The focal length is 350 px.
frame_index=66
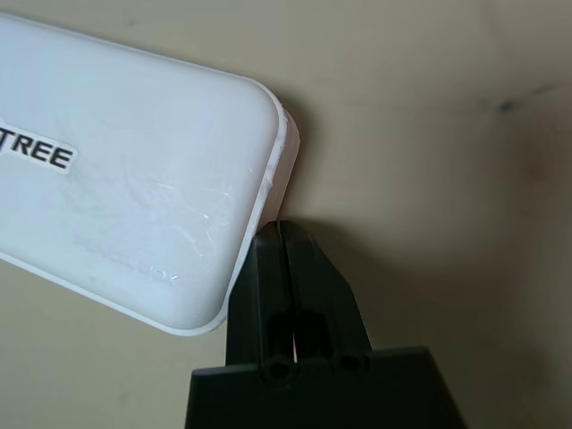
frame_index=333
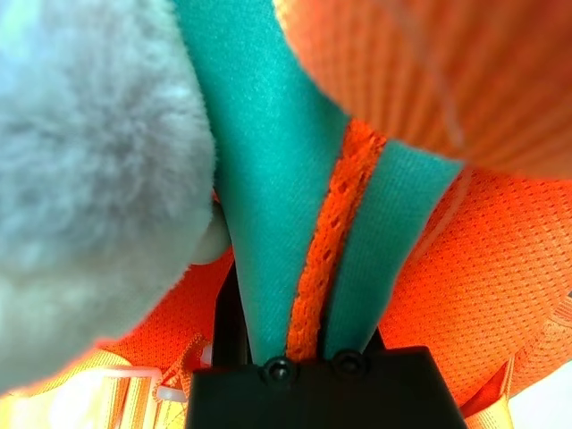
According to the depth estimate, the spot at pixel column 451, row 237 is 12.3cm from the camera.
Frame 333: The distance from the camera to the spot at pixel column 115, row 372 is 14.1cm.
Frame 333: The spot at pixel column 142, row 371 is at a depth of 14.1cm.
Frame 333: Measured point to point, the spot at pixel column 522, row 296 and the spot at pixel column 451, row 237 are 3.3cm apart.
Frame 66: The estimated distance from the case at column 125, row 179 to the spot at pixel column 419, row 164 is 10.7cm.
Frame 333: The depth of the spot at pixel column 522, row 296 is 12.3cm.
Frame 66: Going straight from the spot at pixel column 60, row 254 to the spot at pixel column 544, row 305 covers 17.0cm.
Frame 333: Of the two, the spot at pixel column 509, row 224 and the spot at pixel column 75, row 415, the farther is the spot at pixel column 75, row 415.
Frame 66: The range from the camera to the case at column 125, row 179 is 12.0cm.
